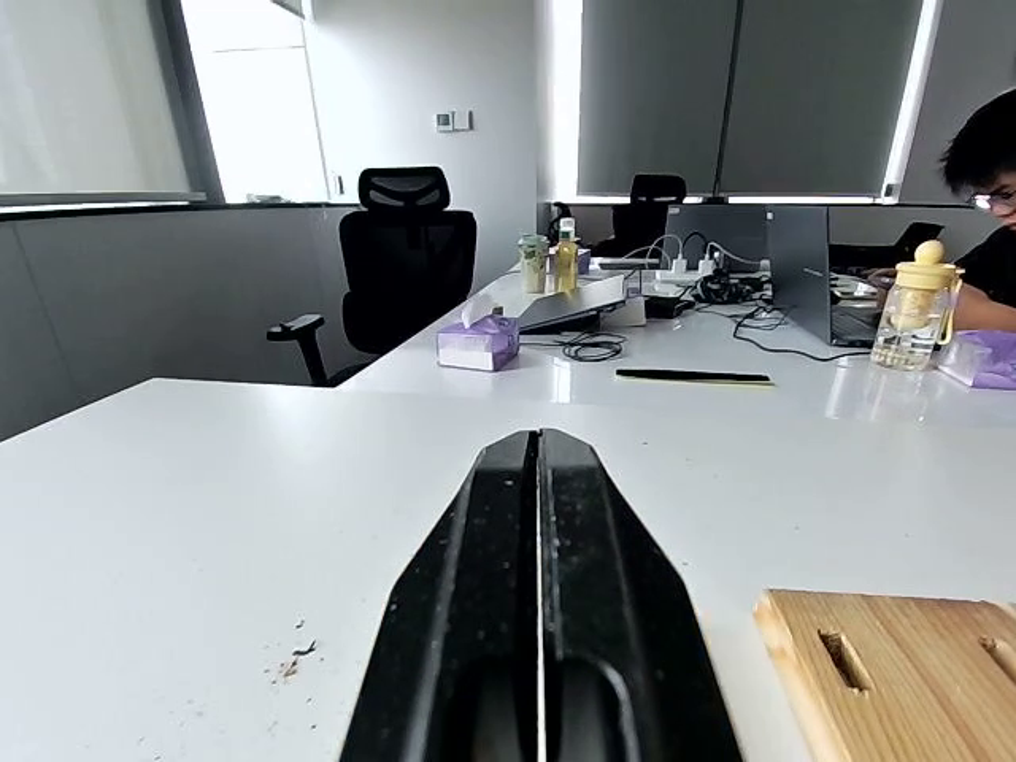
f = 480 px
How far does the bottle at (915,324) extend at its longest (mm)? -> 181 millimeters
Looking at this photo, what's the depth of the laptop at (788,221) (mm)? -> 960 millimeters
